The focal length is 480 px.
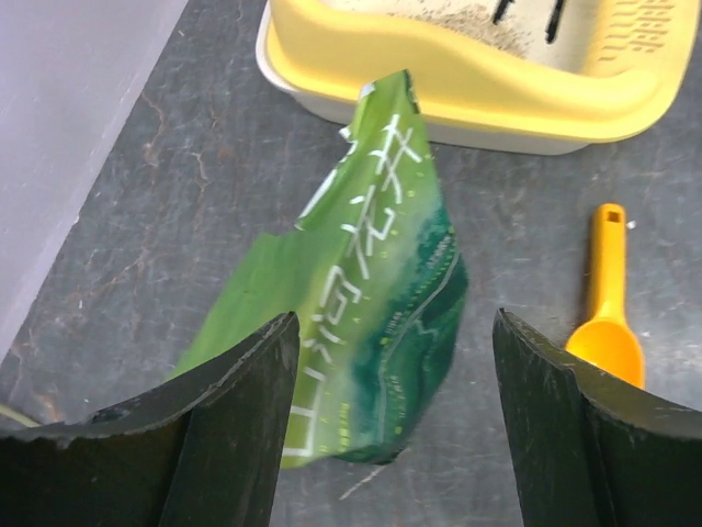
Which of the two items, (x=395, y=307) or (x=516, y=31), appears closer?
(x=395, y=307)

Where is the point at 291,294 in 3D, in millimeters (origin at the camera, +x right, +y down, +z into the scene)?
(-29, 16, 245)

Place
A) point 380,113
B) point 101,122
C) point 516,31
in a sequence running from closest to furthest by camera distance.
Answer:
point 380,113
point 516,31
point 101,122

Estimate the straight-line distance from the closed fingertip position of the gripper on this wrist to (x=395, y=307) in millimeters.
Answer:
136

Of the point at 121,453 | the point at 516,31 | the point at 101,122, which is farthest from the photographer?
the point at 101,122

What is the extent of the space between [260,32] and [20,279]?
35.1 centimetres

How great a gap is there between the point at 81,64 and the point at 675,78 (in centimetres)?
57.0

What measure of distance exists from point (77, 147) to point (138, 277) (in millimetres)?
169

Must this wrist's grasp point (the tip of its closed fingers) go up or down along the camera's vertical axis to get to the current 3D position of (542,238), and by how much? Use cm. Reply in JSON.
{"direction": "up", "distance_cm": 4.1}

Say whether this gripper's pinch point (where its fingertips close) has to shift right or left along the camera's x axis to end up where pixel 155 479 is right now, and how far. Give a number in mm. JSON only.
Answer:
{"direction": "left", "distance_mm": 40}

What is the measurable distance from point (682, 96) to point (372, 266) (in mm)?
382

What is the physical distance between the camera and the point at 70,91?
52.5 cm

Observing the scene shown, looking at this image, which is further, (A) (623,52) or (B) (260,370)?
(A) (623,52)

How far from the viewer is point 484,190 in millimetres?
443

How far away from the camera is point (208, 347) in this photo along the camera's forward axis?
0.919 ft

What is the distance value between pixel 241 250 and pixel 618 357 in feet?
1.157

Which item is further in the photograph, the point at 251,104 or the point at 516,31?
the point at 251,104

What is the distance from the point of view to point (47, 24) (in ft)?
1.606

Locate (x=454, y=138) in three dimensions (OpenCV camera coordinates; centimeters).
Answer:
(9.9, -11.8, 44.3)

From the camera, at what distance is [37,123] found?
1.651 feet

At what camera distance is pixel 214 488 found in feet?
0.273

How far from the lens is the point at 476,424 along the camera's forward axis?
38.1 centimetres

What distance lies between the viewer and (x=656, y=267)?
0.383 metres

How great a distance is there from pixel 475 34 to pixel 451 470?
0.419 m

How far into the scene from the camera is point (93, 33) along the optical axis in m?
0.533

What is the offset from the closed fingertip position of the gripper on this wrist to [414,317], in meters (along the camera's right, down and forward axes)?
(0.026, 0.016, 0.153)

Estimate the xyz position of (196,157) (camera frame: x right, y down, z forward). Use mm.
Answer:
(-165, -115, 534)
